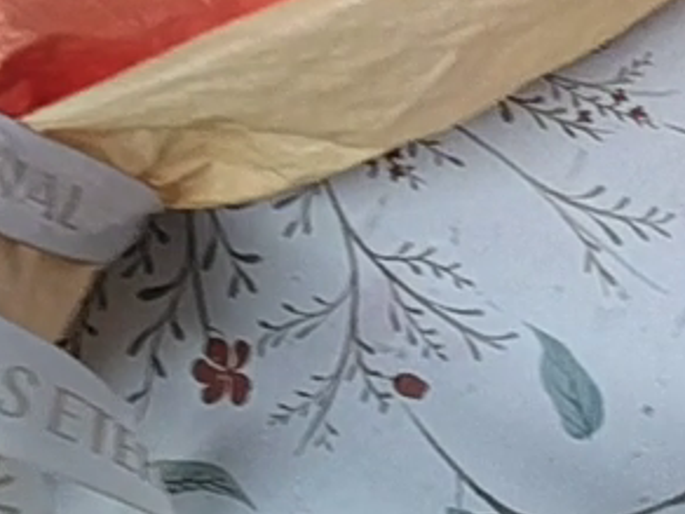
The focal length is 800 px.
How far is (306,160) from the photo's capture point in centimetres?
17.2

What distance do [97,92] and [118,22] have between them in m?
0.016

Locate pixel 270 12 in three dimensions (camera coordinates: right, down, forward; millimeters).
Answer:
(-12, -44, 139)

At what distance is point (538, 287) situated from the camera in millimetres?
174

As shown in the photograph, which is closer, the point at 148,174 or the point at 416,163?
the point at 148,174

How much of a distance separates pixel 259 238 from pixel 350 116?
0.059 meters

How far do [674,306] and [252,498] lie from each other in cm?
10.3

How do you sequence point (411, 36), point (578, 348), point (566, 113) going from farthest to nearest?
point (566, 113)
point (578, 348)
point (411, 36)

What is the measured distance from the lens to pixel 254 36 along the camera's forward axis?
0.139m

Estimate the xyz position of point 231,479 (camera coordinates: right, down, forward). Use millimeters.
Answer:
(-25, 53, 184)

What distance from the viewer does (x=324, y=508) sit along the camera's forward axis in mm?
173

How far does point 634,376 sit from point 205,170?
10.3cm

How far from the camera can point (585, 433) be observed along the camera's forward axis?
15.9cm

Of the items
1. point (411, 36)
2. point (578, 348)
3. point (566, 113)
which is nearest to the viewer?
point (411, 36)

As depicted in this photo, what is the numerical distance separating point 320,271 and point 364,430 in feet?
0.136

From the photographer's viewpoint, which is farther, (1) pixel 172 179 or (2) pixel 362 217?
(2) pixel 362 217

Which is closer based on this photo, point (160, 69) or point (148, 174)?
point (160, 69)

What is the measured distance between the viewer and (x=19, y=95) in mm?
156

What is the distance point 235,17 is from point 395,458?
9.8 cm

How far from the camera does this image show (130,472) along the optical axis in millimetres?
147

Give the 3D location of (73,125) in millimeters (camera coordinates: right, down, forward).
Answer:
(-54, -26, 153)

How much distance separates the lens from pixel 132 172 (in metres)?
0.169

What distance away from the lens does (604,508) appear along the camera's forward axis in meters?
0.152
